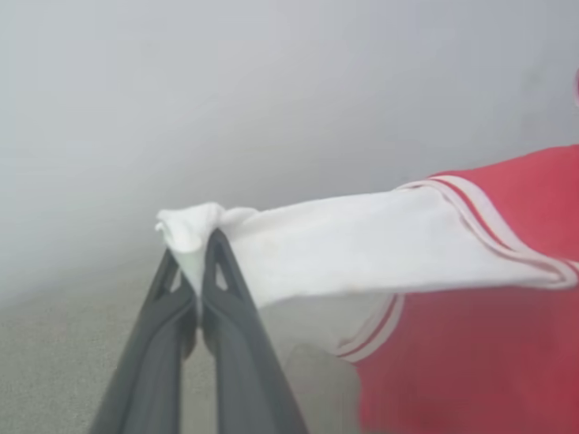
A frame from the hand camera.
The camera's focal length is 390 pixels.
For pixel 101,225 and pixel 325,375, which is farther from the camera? Pixel 101,225
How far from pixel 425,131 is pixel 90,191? Approx. 60.0 cm
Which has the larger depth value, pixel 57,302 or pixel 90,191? Pixel 90,191
